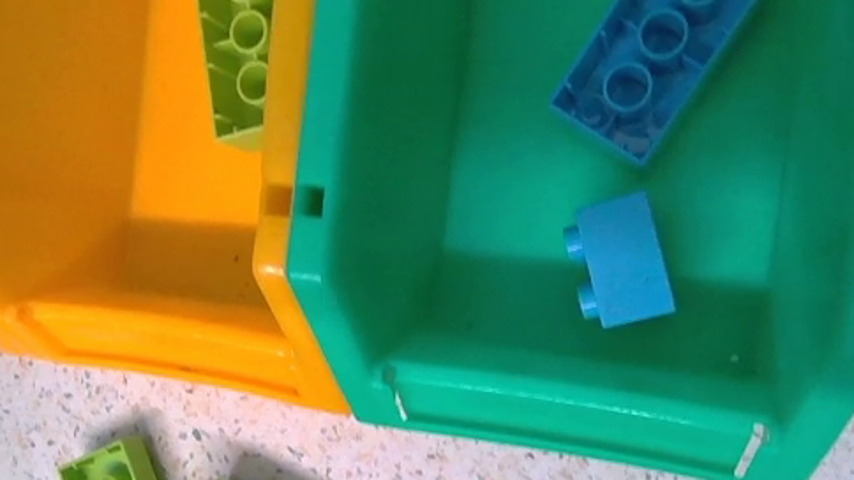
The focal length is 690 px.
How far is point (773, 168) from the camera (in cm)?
19.6
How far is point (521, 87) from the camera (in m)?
0.212
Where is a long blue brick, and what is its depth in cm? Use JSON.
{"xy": [669, 30], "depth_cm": 18.1}
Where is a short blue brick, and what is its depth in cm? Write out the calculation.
Position in the image: (620, 260)
Edge pixels: (601, 202), (633, 322)
Span in pixels = sqrt((633 - 601)^2 + (322 - 202)^2) = 124 px
True span ≈ 3.2 cm
Distance from the camera = focal length * true span / span in pixels = 690 * 3.2 / 124 = 17.8 cm
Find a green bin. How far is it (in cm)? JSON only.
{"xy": [459, 163], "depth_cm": 21.7}
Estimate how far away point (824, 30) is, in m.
0.166
